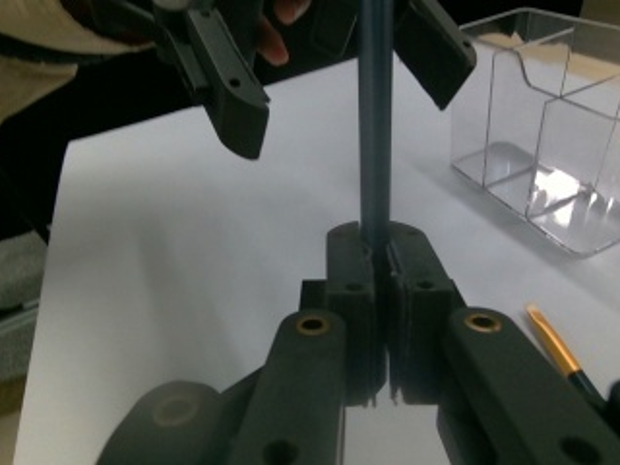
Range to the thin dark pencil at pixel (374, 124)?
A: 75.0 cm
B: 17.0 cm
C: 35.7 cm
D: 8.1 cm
D
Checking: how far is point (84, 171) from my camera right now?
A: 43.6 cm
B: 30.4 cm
A
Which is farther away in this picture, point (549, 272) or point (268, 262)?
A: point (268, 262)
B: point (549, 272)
A
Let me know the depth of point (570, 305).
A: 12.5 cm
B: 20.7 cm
B
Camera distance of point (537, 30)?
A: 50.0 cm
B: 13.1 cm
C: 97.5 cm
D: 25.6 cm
D
